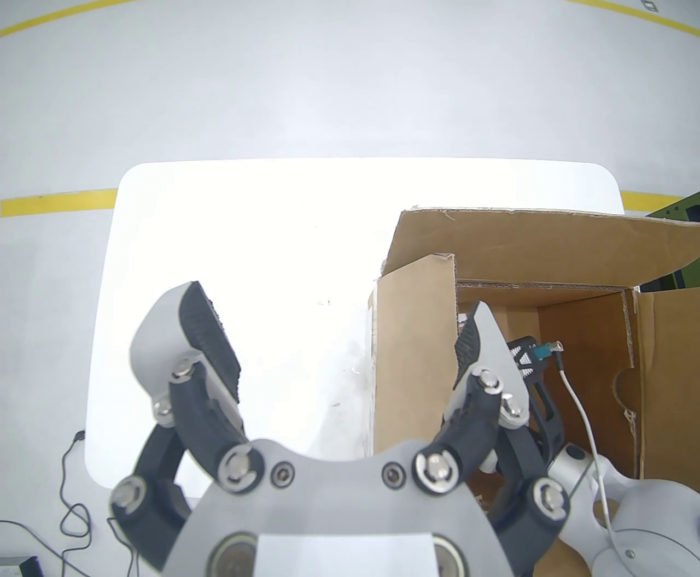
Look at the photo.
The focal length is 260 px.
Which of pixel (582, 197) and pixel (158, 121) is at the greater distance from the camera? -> pixel (158, 121)
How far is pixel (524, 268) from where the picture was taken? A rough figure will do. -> 24cm
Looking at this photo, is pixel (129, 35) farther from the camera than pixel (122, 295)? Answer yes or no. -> yes
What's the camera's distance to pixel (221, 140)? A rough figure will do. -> 120cm
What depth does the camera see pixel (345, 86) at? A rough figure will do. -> 125cm
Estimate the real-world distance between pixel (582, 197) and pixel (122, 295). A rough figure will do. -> 88cm
